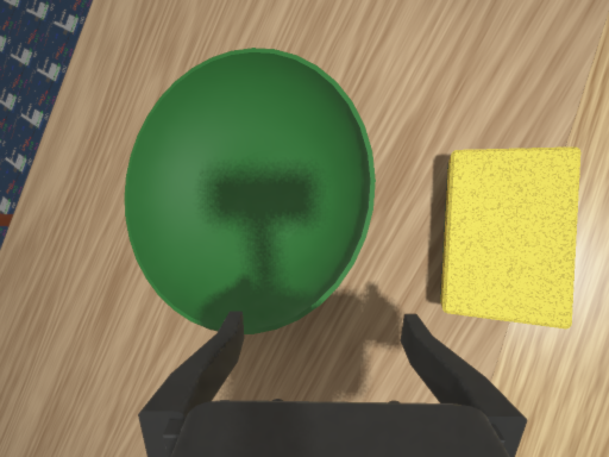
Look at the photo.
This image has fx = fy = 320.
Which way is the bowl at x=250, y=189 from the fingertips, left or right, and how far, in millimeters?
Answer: left 56 mm
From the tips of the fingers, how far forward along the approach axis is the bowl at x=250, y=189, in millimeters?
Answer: 133 mm
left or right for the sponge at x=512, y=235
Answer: right
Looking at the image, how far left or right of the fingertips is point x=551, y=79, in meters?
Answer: right 0.148 m
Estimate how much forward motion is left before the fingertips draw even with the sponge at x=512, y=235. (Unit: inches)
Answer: 1.5 in
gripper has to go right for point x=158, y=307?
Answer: no
